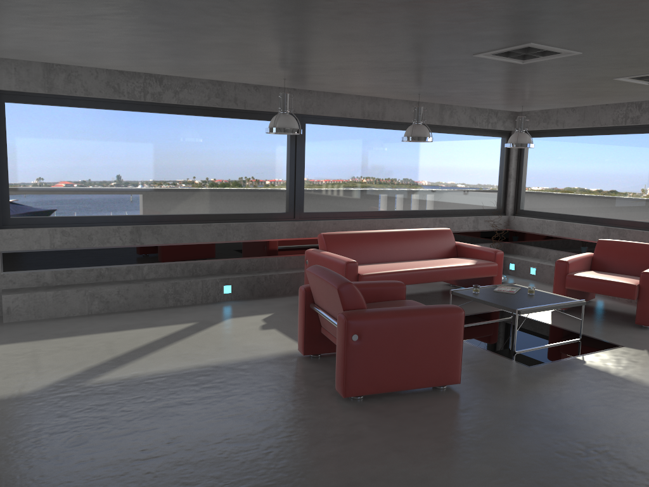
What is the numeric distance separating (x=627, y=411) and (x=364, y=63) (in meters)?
3.47

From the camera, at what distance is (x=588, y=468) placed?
3.36 m

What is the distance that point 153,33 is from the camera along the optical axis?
396 centimetres

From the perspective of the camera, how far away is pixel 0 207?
6.18m

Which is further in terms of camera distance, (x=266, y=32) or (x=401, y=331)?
(x=401, y=331)

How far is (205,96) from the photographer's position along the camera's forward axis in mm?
7069

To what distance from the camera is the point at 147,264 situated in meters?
6.98

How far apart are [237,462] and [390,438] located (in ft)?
3.31

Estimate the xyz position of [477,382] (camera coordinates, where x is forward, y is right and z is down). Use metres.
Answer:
(4.69, 1.28, 1.16)

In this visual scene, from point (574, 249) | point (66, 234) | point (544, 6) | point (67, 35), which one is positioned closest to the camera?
point (544, 6)

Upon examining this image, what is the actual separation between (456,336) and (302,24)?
8.45ft

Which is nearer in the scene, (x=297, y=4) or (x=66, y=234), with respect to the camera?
(x=297, y=4)

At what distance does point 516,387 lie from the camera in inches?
181

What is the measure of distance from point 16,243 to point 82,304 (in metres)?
0.98

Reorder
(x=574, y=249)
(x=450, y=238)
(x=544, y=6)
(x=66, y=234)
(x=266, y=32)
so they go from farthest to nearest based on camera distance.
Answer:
(x=574, y=249)
(x=450, y=238)
(x=66, y=234)
(x=266, y=32)
(x=544, y=6)

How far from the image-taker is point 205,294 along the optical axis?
23.2 feet

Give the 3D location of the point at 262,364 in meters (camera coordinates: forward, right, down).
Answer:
(4.97, -0.55, 1.07)

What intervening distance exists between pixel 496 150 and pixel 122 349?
725cm

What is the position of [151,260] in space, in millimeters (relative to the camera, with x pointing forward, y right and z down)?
(7002, -2152, 209)

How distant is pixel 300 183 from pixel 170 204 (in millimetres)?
1856

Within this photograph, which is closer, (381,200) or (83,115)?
(83,115)

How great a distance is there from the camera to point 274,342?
18.3 feet

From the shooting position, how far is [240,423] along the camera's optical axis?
12.5 feet
